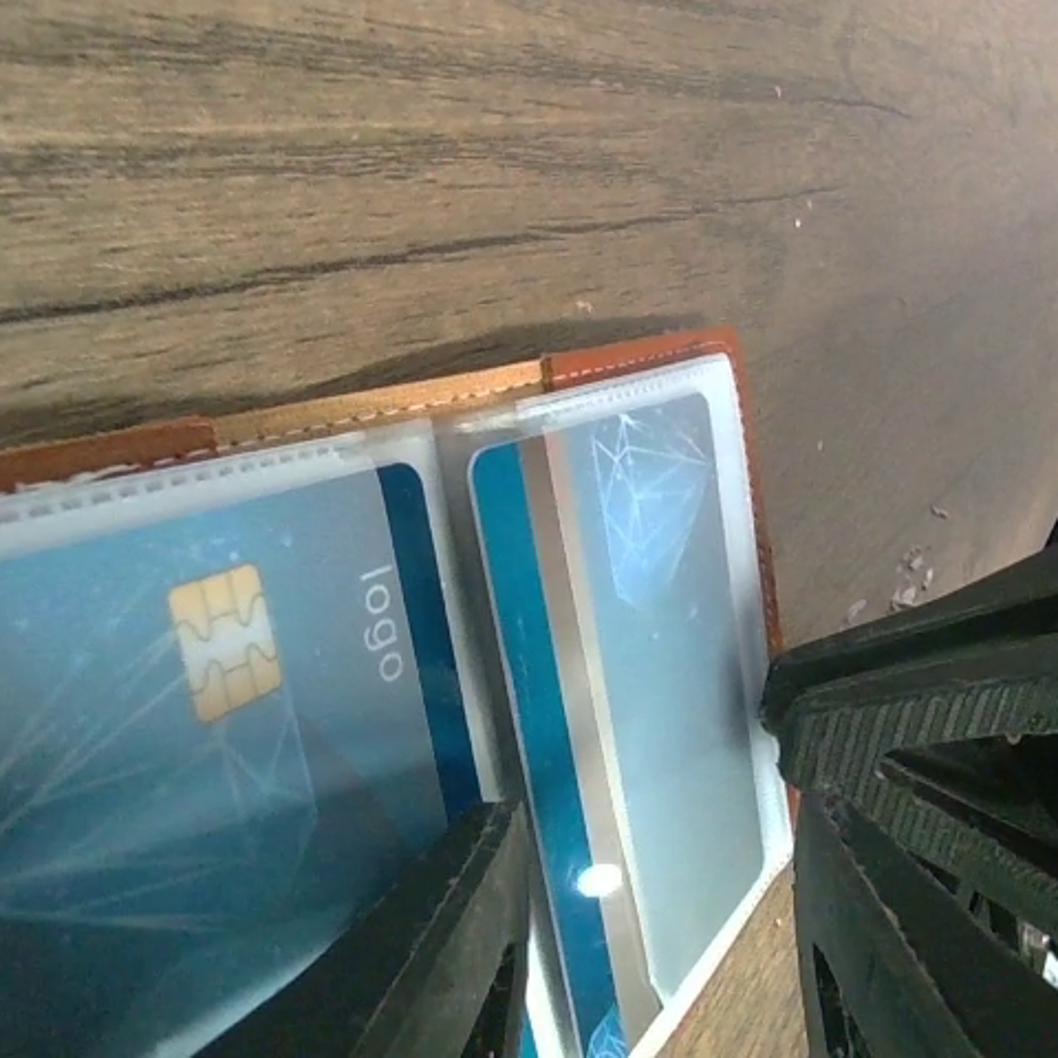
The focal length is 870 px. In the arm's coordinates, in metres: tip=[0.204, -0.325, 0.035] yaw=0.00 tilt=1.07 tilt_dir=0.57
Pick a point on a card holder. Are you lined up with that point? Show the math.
Card holder: pixel (527, 567)
Where the gripper would land if lowered straight down: (560, 831)
Gap right in the image ≈ -0.006 m
Gap up in the image ≈ 0.032 m
Image right, in the arm's axes = (cos(yaw), sin(yaw)) = (cos(0.00), sin(0.00)) = (1.000, 0.000)
Image up, in the arm's axes = (-sin(yaw), cos(yaw)) = (0.000, 1.000)
Move = gap right × image right + gap up × image up = -0.006 × (1.000, 0.000) + 0.032 × (0.000, 1.000) = (-0.006, 0.032) m
Target = tip + move = (0.204, -0.325) + (-0.006, 0.032) = (0.198, -0.293) m
Distance to move = √((-0.006)² + 0.032²) = 0.033 m
Lined up (within 0.02 m)? 0.033 ≥ 0.02, so no
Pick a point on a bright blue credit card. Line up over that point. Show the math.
Bright blue credit card: pixel (203, 748)
Where the gripper would land if lowered straight down: (560, 831)
Gap right in the image ≈ -0.043 m
Gap up in the image ≈ 0.017 m
Image right, in the arm's axes = (cos(yaw), sin(yaw)) = (cos(0.00), sin(0.00)) = (1.000, 0.000)
Image up, in the arm's axes = (-sin(yaw), cos(yaw)) = (0.000, 1.000)
Move = gap right × image right + gap up × image up = -0.043 × (1.000, 0.000) + 0.017 × (0.000, 1.000) = (-0.043, 0.017) m
Target = tip + move = (0.204, -0.325) + (-0.043, 0.017) = (0.161, -0.308) m
Distance to move = √((-0.043)² + 0.017²) = 0.046 m
Lined up before moving (within 0.02 m)? 0.046 ≥ 0.02, so no
